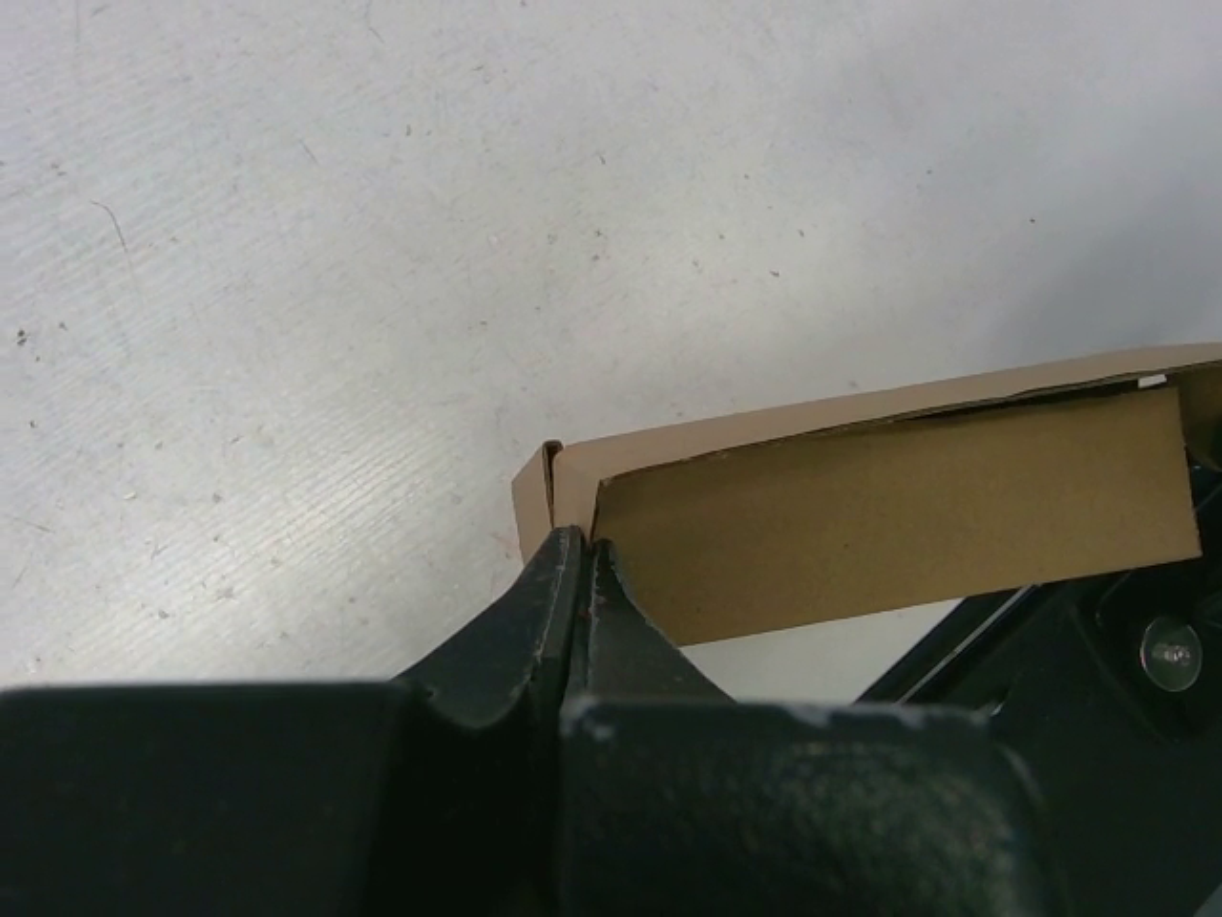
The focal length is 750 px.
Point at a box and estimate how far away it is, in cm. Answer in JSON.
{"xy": [875, 501], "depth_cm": 18.8}
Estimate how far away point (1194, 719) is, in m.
0.303
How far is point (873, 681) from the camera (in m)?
0.283
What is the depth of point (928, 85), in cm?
31.6
